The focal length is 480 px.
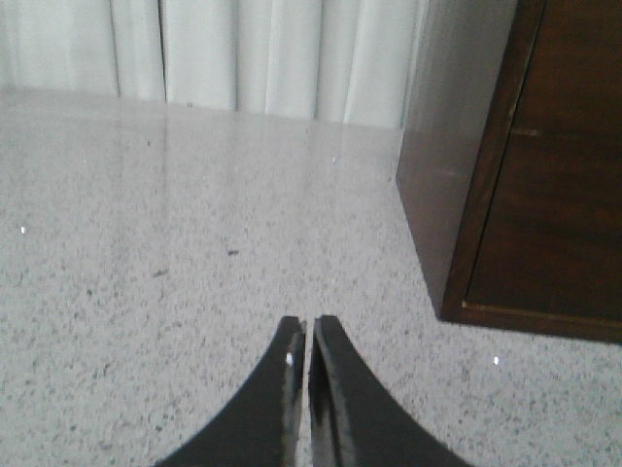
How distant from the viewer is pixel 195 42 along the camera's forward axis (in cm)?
70.7

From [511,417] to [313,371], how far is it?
0.160 meters

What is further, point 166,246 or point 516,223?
point 166,246

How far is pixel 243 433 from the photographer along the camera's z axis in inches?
2.58

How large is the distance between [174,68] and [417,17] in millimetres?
366

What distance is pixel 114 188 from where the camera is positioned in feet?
1.384

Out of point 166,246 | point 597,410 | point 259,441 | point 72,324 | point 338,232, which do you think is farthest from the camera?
point 338,232

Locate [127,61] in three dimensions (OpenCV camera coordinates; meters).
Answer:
(-0.277, -0.229, 0.728)

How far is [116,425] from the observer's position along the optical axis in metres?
0.196

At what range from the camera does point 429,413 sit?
218 mm

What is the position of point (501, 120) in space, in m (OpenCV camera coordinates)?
(0.093, -0.046, 0.235)

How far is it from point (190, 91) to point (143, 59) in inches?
3.15

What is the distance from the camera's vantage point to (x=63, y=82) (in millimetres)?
750

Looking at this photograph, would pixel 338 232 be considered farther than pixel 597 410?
Yes

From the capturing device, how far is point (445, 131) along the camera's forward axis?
31.7 cm

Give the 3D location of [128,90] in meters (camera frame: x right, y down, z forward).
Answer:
(-0.283, -0.190, 0.747)

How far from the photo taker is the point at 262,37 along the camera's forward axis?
71.5cm

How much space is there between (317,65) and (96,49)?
1.085 ft

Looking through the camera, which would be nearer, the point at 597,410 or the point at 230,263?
the point at 597,410

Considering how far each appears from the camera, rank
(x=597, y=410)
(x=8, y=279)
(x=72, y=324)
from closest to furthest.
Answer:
(x=597, y=410) < (x=72, y=324) < (x=8, y=279)

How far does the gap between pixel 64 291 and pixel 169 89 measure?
526mm

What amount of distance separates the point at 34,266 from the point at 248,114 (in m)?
0.482

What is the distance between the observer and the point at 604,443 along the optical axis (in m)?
0.212
